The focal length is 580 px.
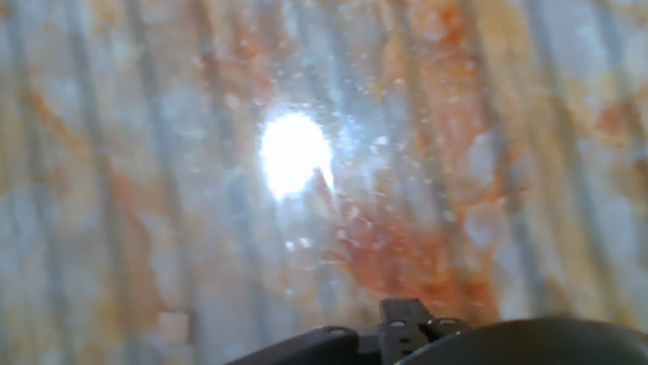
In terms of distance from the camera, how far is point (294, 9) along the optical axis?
411 millimetres

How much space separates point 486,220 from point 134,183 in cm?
24.5

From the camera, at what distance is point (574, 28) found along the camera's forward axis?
1.325 feet

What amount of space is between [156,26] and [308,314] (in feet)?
0.76

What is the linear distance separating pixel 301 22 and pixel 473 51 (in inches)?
4.81

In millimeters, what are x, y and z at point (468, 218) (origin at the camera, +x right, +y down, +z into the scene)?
(98, 25, 395)

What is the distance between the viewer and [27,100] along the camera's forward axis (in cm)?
41.0

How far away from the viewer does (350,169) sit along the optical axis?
40.0cm

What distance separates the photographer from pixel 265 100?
405 millimetres

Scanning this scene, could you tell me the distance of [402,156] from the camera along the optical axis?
399mm

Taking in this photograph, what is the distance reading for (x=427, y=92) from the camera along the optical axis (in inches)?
15.85

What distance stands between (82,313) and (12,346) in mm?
54

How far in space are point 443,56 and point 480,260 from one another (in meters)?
0.14

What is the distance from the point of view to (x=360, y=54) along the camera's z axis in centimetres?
40.6

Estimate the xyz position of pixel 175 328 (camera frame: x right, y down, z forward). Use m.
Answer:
(-0.102, 0.100, 0.392)

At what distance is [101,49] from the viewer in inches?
16.21

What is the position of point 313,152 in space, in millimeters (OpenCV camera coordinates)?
(-8, -21, 401)

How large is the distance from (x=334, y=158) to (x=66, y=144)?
0.19m
